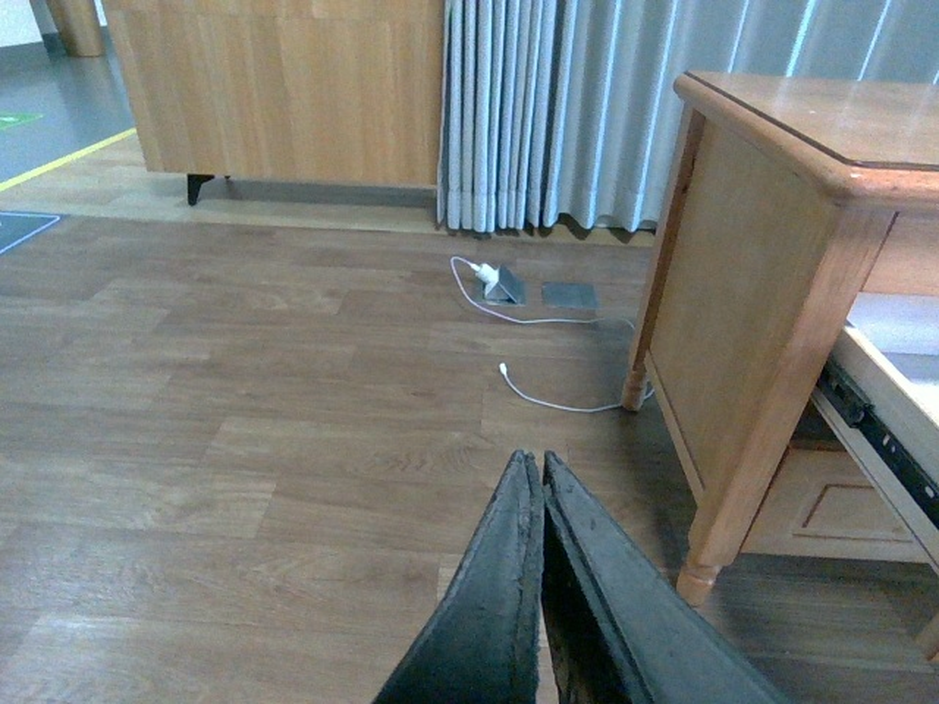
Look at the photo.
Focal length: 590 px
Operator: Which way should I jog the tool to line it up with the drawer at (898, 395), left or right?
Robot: right
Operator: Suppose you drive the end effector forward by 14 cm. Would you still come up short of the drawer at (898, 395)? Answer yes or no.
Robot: yes
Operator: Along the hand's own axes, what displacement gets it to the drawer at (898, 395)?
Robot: 28.3 cm to the right, 15.1 cm down and 25.1 cm forward
